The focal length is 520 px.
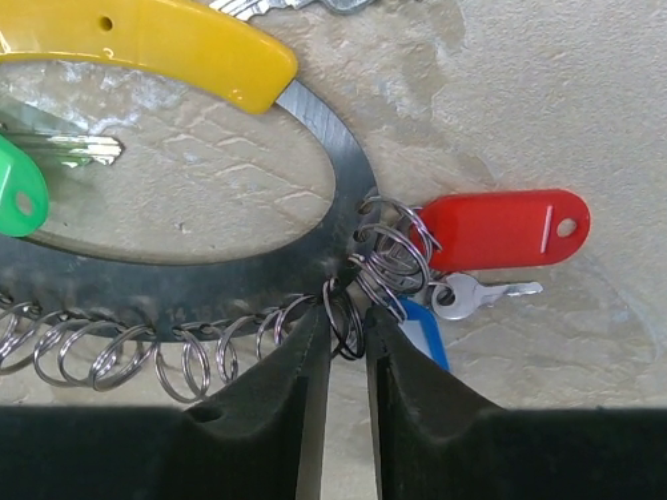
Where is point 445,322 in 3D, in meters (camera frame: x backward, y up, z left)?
(-0.156, -0.022, -0.034)

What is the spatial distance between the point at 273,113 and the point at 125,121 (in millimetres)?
36

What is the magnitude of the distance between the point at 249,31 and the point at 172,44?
0.02 meters

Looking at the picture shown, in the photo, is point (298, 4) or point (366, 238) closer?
point (298, 4)

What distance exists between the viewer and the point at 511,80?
0.413 ft

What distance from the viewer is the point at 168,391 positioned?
16.6 cm

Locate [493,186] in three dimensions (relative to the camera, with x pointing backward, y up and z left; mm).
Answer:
(-138, 17, -42)

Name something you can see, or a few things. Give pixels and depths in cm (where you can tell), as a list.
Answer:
- red key (499, 228): 13.7 cm
- blue key (424, 331): 14.7 cm
- grey band (173, 285)
- yellow stretch (105, 27): 11.5 cm

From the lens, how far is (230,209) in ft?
0.46

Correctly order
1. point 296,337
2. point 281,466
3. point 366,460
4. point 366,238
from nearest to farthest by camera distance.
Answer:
1. point 281,466
2. point 296,337
3. point 366,238
4. point 366,460

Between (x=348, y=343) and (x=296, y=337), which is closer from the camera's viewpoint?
(x=296, y=337)

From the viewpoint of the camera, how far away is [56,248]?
14.3cm

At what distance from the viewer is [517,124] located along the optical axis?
131mm

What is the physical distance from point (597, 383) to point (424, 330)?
6.8 centimetres

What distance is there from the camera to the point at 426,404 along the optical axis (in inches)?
3.05

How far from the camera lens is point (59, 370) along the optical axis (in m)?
0.16

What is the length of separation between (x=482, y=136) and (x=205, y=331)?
9.5 cm

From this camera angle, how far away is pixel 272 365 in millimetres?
99
